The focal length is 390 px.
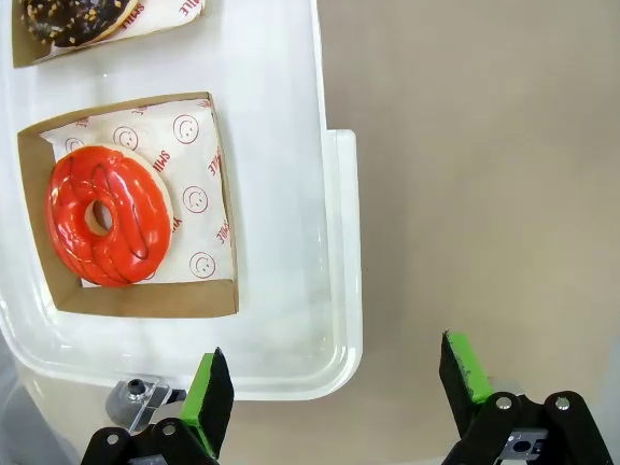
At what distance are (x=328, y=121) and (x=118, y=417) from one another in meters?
0.241

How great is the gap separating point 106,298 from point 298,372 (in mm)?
146

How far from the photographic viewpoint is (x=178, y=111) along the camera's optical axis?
0.709 feet

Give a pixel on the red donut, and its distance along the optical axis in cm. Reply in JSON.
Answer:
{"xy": [109, 216], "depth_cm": 22.5}

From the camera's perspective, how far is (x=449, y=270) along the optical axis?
0.845 ft

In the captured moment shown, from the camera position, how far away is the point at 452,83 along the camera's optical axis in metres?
0.220

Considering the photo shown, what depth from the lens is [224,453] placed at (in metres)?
0.318

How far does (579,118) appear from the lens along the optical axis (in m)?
0.222

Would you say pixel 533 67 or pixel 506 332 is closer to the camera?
pixel 533 67

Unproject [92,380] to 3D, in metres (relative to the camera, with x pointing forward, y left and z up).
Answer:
(0.263, 0.174, -0.119)

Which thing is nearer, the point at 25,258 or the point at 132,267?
the point at 132,267

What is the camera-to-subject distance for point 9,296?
26.2 cm

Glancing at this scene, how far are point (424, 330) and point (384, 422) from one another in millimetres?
96

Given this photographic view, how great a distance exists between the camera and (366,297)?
0.868ft

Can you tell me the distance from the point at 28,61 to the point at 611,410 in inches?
24.31

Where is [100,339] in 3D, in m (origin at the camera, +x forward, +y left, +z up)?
(0.277, 0.170, -0.087)

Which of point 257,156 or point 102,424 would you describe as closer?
point 257,156

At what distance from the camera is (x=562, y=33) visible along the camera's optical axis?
0.205m
